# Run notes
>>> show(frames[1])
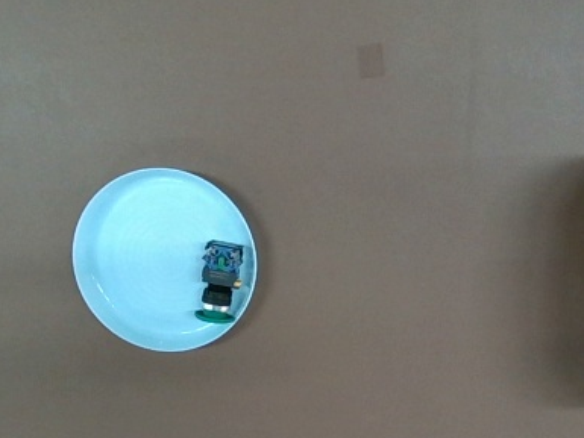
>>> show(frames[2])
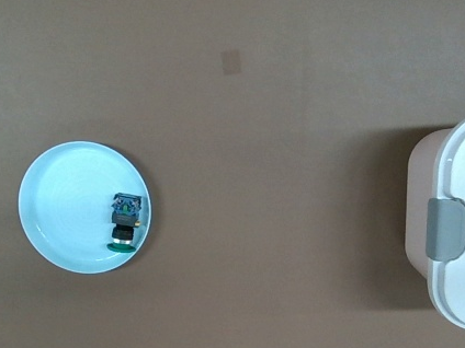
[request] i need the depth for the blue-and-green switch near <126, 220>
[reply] 0.572 metres
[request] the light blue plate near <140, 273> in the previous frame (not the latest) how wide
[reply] 0.189 metres
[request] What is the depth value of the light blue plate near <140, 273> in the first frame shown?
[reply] 0.603 metres
